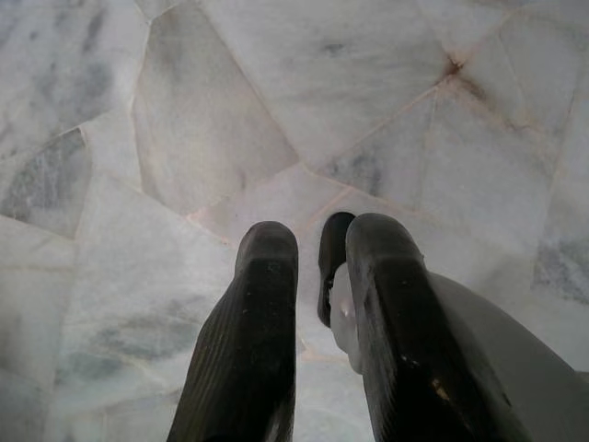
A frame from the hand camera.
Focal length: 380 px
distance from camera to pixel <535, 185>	25.7 inches
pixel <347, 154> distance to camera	25.3 inches
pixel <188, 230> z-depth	25.7 inches
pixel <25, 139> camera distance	25.5 inches
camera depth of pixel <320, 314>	25.7 inches
